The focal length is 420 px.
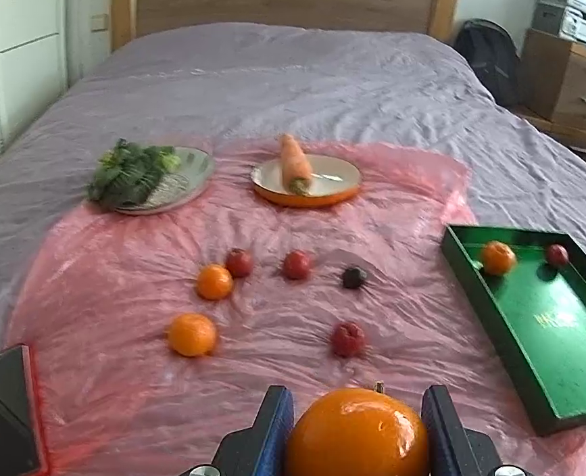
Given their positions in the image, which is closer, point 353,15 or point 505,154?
point 505,154

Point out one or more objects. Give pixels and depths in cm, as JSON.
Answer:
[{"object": "red case", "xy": [9, 418], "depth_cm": 29.7}, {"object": "small red fruit", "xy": [556, 253], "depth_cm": 49.2}, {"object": "carrot", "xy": [305, 178], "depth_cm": 60.0}, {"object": "green tray", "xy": [574, 330], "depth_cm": 40.1}, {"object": "dark plum", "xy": [353, 277], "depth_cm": 44.6}, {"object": "pink plastic sheet", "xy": [115, 307], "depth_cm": 40.7}]

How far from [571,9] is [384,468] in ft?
7.18

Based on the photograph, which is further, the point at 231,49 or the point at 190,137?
the point at 231,49

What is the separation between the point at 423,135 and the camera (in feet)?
2.94

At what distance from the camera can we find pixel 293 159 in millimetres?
631

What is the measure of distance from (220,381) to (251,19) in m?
1.71

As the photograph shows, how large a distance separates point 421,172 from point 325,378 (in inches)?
16.95

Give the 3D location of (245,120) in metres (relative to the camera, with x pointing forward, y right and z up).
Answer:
(0.852, -0.103, 0.249)

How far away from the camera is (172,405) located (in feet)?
1.05

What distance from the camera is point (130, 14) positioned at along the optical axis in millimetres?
1576

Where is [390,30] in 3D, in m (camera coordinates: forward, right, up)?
(1.706, 0.409, 0.968)

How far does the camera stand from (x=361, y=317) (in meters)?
0.41

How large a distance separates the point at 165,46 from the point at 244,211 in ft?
3.73

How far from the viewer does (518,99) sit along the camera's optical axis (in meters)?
1.83

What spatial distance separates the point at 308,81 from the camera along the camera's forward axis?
3.863ft

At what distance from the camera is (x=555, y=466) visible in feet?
0.84

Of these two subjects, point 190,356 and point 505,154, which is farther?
point 505,154
